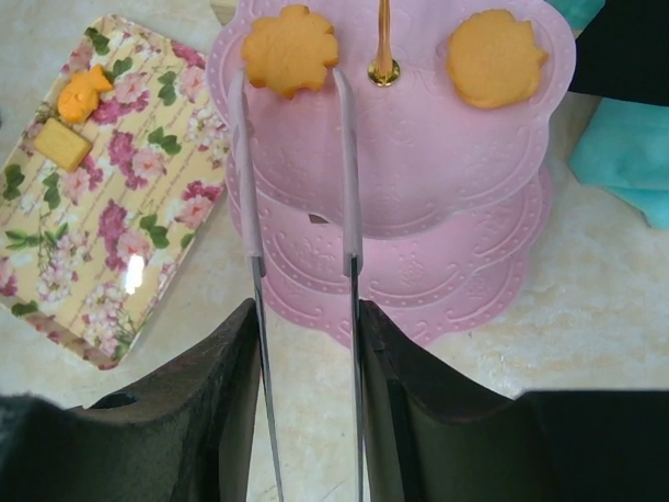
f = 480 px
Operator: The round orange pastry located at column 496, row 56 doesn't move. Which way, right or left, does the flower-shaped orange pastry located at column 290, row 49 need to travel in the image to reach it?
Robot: right
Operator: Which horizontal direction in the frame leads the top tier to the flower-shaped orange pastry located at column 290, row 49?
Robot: left
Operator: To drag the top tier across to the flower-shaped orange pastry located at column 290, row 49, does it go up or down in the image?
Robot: up
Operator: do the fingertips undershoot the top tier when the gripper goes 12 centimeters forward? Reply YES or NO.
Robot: NO
